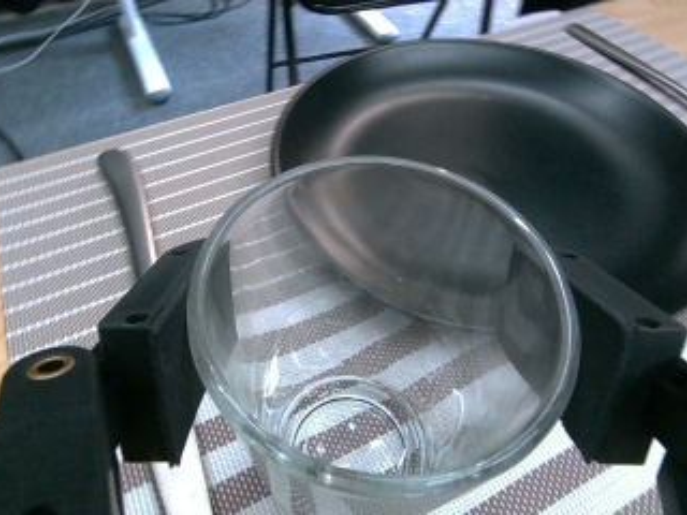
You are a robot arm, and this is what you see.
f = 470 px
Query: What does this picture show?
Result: A black gripper is positioned around a clear glass at a place setting with a dark plate and metal utensils on a striped placemat.
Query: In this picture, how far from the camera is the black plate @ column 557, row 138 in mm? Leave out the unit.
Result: 261
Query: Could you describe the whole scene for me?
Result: A clear, empty glass sits between the black jaws of a gripper, above a striped placemat. A dark round plate lies behind it, with a metal utensil on either side. Beyond the table edge there is a blue-grey floor with some cables and furniture legs.
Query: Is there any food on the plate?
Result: No, it looks empty.
